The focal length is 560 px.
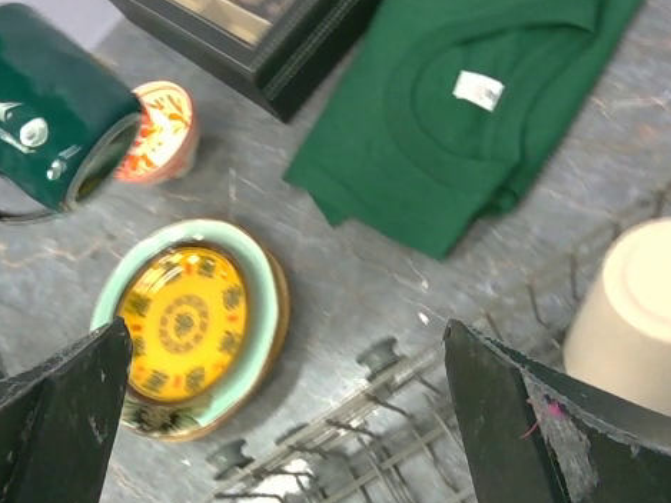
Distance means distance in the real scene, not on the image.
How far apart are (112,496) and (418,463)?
279 millimetres

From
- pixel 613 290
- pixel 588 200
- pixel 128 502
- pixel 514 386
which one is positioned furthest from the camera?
pixel 128 502

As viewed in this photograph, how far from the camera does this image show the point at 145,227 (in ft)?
1.918

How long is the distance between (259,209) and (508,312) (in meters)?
0.247

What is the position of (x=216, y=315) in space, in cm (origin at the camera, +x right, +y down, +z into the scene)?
(-10.3, 5.5, 47.8)

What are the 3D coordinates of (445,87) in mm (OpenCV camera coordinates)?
(92, -139, 483)

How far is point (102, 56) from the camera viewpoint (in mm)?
731

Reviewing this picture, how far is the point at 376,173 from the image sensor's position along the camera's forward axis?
476 mm

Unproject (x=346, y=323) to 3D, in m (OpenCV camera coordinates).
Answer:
(0.009, 0.059, 0.461)

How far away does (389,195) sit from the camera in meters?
0.468

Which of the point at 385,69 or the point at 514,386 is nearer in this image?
the point at 514,386

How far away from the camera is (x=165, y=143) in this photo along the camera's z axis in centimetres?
59.8

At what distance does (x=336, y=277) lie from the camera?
0.480 meters

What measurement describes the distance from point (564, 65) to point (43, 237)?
0.576 m

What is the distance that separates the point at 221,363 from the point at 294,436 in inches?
5.35

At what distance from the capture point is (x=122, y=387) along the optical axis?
0.460ft

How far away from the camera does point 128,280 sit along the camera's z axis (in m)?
0.517

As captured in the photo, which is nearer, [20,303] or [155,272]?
[155,272]

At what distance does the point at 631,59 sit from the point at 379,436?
0.354m

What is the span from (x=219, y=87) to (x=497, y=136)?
32.0cm

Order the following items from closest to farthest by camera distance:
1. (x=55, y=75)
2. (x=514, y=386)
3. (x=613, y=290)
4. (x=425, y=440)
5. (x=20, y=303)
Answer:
(x=514, y=386), (x=613, y=290), (x=55, y=75), (x=425, y=440), (x=20, y=303)

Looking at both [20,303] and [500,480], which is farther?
[20,303]

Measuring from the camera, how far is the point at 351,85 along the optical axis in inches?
20.43
